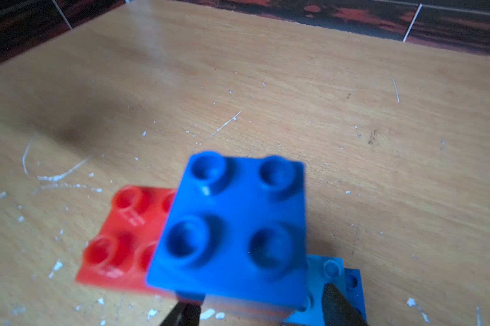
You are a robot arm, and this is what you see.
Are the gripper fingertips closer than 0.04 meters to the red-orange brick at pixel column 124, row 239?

no

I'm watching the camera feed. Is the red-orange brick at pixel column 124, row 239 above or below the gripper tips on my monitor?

above

